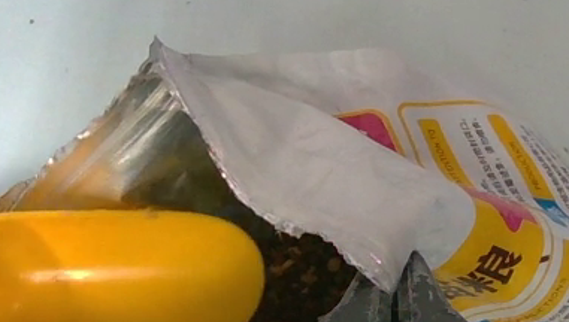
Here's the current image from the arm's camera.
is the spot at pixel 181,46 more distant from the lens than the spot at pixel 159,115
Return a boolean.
True
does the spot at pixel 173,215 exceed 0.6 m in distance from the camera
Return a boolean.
False
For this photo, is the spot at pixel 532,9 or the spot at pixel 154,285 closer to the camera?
The spot at pixel 154,285
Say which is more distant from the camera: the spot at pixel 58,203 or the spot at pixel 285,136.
The spot at pixel 58,203
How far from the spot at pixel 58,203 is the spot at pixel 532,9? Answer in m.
0.419 m
